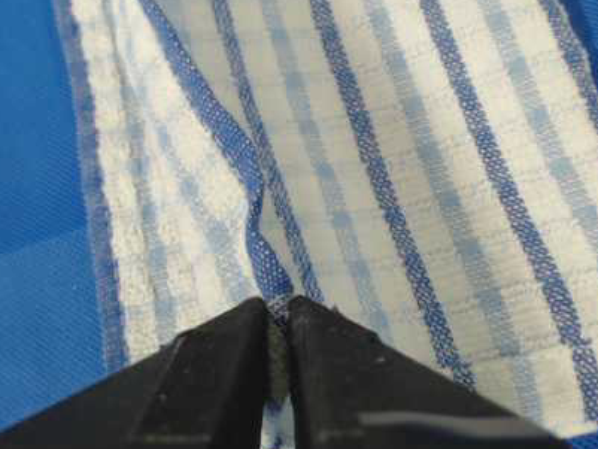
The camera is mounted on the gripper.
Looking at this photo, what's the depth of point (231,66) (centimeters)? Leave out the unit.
25.6
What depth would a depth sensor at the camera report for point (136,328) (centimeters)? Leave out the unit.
23.1
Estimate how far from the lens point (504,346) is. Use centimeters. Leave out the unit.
21.2
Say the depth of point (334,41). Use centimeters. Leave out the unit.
25.6
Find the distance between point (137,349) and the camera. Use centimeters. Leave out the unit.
22.9
